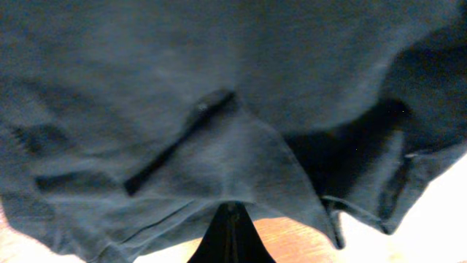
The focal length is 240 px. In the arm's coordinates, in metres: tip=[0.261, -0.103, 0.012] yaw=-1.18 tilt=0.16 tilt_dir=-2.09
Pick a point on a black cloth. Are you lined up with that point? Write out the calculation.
Black cloth: at (279, 106)
Where the gripper would land: (229, 197)
Gap right in the picture ~ 0.019 m
Gap up in the picture ~ 0.040 m
Picture right, in the arm's axes = (cos(yaw), sin(yaw)) = (cos(-1.18), sin(-1.18)) = (0.381, -0.925)
Picture up, in the arm's axes = (-sin(yaw), cos(yaw)) = (0.925, 0.381)
Move = gap right * picture right + gap up * picture up = 0.019 * (0.381, -0.925) + 0.040 * (0.925, 0.381) = (0.044, -0.002) m
Target = tip + move = (0.261, -0.103) + (0.044, -0.002) = (0.305, -0.105) m
Length of the move = sqrt(0.044**2 + (-0.002)**2) = 0.044 m
Lined up (within 0.02 m)? 0.044 >= 0.02, so no
